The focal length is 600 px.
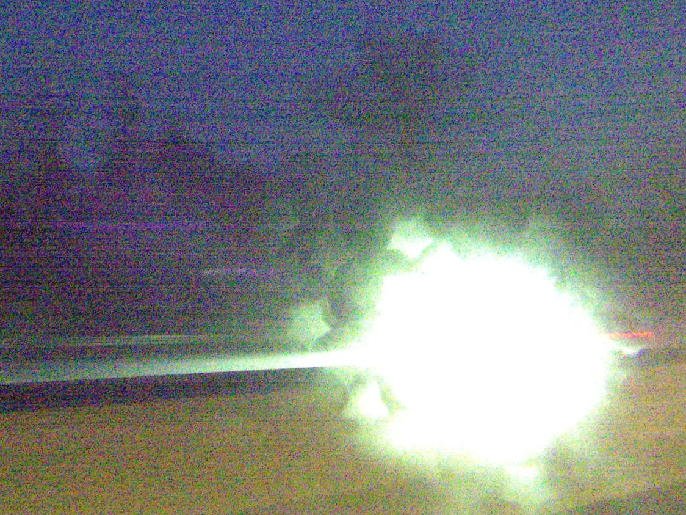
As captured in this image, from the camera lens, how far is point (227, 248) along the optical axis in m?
59.8

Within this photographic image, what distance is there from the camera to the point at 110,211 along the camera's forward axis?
53.2 metres

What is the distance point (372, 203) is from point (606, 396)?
41.9m

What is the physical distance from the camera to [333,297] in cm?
7062

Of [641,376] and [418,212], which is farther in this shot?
[418,212]

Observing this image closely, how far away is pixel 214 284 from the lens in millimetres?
59913

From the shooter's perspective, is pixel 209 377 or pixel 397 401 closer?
pixel 397 401

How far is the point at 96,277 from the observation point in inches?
2090

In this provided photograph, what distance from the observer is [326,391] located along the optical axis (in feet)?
11.6

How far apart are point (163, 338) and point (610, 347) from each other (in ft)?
57.5

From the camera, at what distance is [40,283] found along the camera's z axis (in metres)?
56.4

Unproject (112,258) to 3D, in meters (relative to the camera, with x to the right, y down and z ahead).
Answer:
(-20.25, 0.12, 52.04)

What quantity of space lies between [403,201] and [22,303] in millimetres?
26621

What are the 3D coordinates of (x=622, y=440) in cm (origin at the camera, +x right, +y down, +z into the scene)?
(226, 142, 489)

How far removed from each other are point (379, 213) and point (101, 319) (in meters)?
25.1

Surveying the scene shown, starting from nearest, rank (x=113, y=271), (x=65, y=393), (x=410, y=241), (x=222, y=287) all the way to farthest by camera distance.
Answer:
1. (x=65, y=393)
2. (x=410, y=241)
3. (x=113, y=271)
4. (x=222, y=287)

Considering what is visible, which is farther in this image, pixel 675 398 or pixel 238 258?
pixel 238 258

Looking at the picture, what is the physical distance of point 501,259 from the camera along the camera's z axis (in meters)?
41.1

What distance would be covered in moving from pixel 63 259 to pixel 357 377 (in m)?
59.8

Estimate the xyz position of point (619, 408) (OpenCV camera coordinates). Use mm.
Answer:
(2277, 1199, 5004)

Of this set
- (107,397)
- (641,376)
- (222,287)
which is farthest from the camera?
(222,287)

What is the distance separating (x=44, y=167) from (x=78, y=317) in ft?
117

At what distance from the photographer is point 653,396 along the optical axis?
17.4ft
